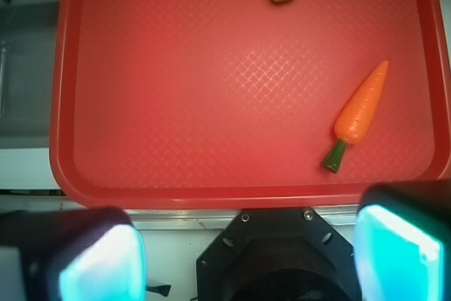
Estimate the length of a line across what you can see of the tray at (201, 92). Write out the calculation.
Physical span ≈ 40.9 cm
Opposite edges: (56, 69), (448, 63)
Apparent span = √((448 − 56)² + (69 − 63)²) = 392 px
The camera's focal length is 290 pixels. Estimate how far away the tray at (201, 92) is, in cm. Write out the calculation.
Distance = focal length × physical span / apparent span = 290 × 40.9 / 392 = 30.3 cm
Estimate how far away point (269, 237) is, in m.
0.259
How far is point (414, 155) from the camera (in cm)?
29.5
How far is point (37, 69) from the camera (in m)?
0.308
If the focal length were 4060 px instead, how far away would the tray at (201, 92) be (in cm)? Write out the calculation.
Distance = focal length × physical span / apparent span = 4060 × 40.9 / 392 = 423.6 cm
